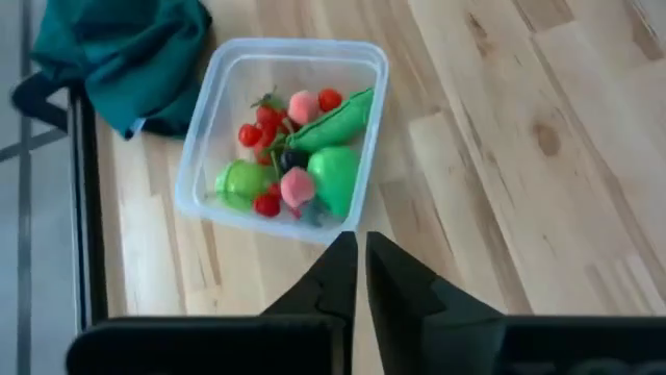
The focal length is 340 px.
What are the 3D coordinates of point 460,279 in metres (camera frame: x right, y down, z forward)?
(0.106, 0.075, 0.286)

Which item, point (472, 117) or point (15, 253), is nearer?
point (472, 117)

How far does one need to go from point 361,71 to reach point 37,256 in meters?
1.834

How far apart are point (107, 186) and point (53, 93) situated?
0.149 meters

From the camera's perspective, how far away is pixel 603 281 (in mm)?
260

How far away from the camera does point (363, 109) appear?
0.980 ft

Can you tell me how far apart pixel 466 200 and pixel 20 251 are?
1987 mm

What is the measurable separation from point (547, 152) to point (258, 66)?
279 millimetres

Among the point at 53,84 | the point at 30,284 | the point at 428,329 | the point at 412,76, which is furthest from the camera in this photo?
the point at 30,284

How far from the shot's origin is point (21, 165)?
1.628 metres

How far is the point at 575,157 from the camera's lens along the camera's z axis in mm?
283

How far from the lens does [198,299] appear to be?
1.121ft

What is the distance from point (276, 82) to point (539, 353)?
1.164 ft

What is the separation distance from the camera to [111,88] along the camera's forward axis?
15.02 inches

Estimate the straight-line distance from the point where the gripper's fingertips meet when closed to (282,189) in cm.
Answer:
20.0

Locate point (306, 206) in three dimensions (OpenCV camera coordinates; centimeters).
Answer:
(-2.8, 1.5, 31.7)

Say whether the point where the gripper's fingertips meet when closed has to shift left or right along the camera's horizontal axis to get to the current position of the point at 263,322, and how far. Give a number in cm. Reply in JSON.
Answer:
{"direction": "left", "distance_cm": 1.8}

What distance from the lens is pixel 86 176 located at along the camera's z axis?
396 mm

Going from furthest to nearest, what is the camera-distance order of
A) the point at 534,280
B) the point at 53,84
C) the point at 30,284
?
the point at 30,284 → the point at 53,84 → the point at 534,280

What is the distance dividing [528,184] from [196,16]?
38.2cm

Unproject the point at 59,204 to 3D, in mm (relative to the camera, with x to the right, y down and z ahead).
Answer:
(-1253, 63, 1514)

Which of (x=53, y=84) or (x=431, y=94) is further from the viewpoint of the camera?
(x=53, y=84)

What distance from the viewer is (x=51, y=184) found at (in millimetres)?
1549

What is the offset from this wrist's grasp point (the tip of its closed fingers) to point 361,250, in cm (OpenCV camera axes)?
(-0.3, -0.2, -1.2)

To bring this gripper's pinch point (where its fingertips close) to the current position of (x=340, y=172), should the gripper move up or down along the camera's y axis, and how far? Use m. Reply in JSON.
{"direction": "up", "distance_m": 0.035}

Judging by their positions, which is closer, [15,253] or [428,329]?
[428,329]

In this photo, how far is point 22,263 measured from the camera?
1.496 meters
